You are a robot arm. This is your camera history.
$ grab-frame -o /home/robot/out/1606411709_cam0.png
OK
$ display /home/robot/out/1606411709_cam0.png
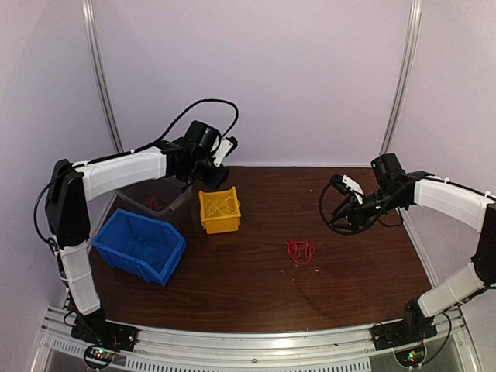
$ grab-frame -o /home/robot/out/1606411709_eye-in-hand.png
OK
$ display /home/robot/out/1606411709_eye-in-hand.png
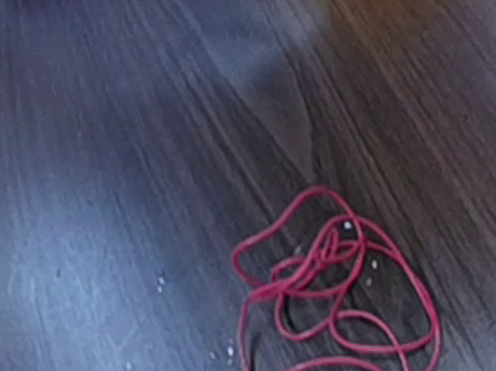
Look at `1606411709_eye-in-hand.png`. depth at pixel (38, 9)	16 inches
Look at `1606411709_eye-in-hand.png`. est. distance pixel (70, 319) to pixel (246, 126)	5 inches
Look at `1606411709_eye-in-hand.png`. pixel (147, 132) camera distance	13 inches
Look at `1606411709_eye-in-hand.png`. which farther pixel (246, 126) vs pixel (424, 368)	pixel (246, 126)
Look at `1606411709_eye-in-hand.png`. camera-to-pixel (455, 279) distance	10 inches
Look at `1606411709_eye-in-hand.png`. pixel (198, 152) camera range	12 inches
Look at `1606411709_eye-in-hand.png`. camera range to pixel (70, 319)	11 inches
